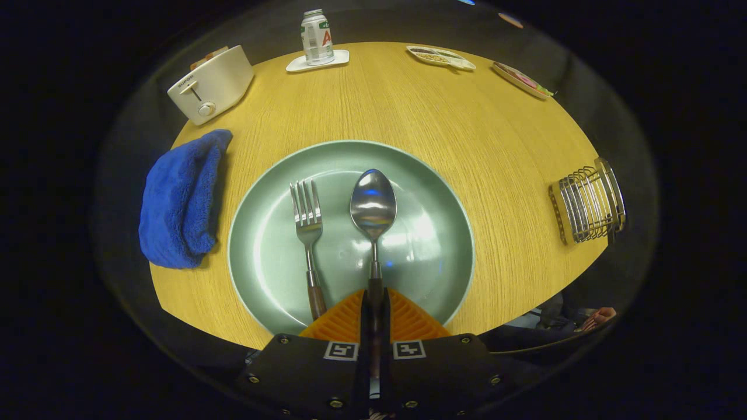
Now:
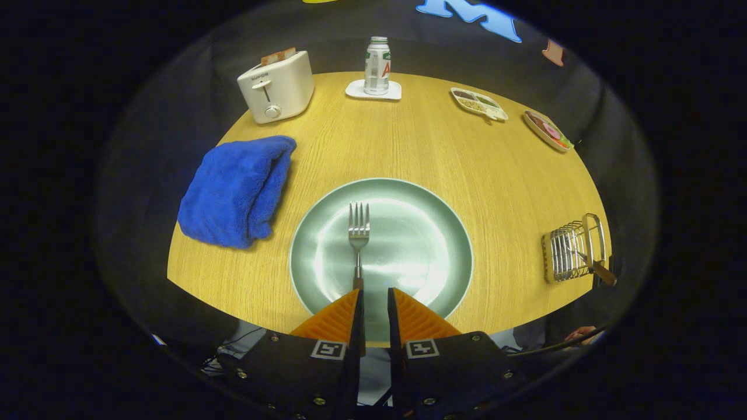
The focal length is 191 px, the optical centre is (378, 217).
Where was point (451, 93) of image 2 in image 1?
[408, 50]
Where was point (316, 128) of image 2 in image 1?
[253, 111]
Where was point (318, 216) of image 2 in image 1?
[254, 210]
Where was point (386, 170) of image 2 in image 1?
[335, 134]
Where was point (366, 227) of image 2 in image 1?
[316, 213]
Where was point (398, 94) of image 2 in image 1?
[345, 59]
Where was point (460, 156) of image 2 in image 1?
[427, 105]
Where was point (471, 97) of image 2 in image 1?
[430, 52]
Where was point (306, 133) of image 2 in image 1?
[243, 120]
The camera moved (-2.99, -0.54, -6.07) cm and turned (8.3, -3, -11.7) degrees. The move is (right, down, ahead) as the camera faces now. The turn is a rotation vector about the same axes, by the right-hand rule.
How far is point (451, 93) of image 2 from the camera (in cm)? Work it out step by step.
Same point in image 1: (408, 50)
Lens distortion: too large to triangulate
Depth by eye ≈ 42.8 cm
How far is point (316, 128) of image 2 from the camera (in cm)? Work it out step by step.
Same point in image 1: (253, 111)
Lens distortion: too large to triangulate
Depth by eye ≈ 30.2 cm
